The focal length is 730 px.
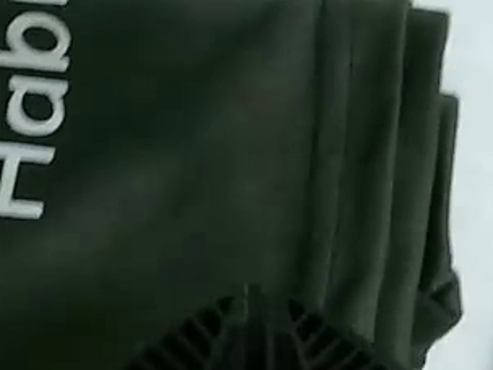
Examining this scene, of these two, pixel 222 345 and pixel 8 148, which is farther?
pixel 8 148

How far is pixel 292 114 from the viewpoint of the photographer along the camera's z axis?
6.56 inches

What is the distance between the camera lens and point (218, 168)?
168 millimetres

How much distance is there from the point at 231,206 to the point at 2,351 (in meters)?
0.061

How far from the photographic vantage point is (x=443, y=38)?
0.168 m

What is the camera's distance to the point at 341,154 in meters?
0.165

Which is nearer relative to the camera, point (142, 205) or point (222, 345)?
point (222, 345)

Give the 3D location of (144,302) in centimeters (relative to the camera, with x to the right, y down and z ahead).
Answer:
(-2.3, 2.7, 16.9)

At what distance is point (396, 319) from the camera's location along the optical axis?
16.7 centimetres

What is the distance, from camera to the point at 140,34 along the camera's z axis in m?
0.169

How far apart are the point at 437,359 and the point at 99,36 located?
116 millimetres

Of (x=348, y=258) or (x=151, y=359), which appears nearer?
(x=151, y=359)

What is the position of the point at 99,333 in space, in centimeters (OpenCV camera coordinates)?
(-3.3, 3.4, 16.9)

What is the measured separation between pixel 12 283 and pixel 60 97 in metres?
0.043

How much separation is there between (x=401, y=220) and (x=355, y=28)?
45 millimetres

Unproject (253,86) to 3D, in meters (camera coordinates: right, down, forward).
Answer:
(0.002, -0.022, 0.166)

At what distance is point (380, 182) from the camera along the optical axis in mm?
163

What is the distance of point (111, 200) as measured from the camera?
168mm

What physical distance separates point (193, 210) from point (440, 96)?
0.205 ft

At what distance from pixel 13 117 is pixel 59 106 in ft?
0.034

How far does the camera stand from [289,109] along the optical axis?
16.7 cm
